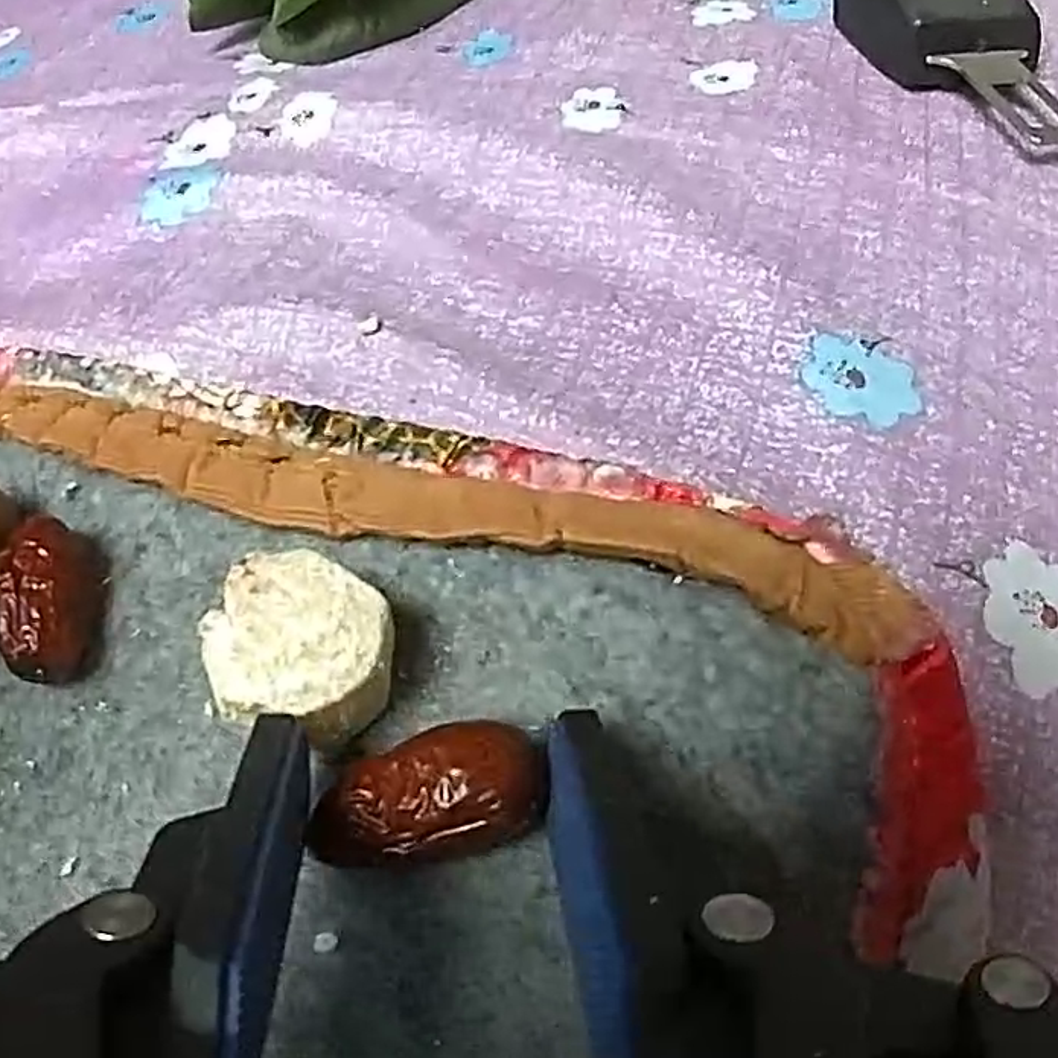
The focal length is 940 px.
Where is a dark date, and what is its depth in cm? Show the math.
Position in the image: (469, 786)
Edges: (410, 739), (440, 859)
Size in pixels = sqrt((440 - 410)^2 + (859 - 739)^2) = 124 px
Actual size ≈ 1.6 cm
Depth = focal length * actual size / size in pixels = 940 * 1.6 / 124 = 12.1 cm
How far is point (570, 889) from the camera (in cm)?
9.4
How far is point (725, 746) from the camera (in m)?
0.12
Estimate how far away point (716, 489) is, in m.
0.15
